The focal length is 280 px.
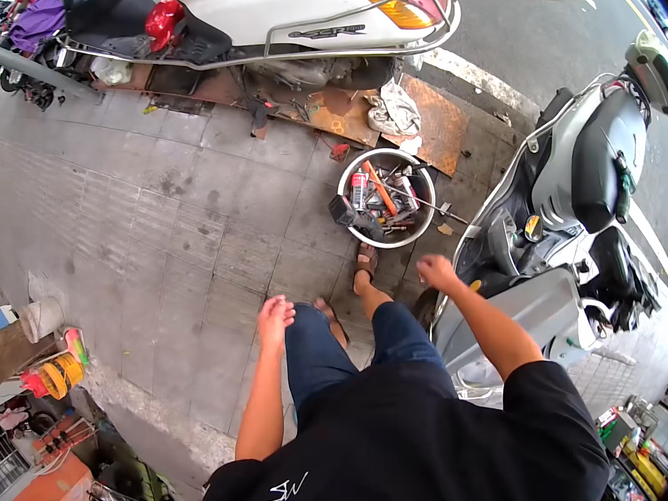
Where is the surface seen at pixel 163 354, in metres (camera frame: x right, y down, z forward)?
(-0.998, 0.619, 1.315)

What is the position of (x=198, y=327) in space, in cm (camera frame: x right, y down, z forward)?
(-70.9, 41.2, 128.8)

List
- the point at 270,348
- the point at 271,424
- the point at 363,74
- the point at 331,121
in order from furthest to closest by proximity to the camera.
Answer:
the point at 331,121 > the point at 363,74 > the point at 270,348 > the point at 271,424

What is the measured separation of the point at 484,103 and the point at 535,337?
4.126 ft

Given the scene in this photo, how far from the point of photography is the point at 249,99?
102.2 centimetres

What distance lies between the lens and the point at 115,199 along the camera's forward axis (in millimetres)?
1212

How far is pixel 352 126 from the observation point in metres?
1.057

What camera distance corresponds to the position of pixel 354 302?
1.289m

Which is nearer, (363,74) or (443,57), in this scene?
(363,74)

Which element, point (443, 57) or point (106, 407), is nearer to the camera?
point (443, 57)

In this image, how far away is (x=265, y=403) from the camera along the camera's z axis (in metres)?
0.437

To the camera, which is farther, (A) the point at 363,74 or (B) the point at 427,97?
(B) the point at 427,97

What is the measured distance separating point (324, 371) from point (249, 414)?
226mm

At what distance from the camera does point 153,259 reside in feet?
4.089

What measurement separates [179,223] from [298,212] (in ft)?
2.031

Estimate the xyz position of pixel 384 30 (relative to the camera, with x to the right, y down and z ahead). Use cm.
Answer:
(12.3, -49.5, 46.6)

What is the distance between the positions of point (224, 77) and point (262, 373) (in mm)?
1188

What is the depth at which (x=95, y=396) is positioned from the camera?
1288 mm

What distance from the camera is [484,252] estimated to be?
971mm

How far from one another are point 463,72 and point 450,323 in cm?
131.9

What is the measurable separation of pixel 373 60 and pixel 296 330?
3.028 feet

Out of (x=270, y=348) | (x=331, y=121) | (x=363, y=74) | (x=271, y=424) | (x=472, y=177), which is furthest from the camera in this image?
(x=472, y=177)

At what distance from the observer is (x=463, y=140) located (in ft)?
3.808
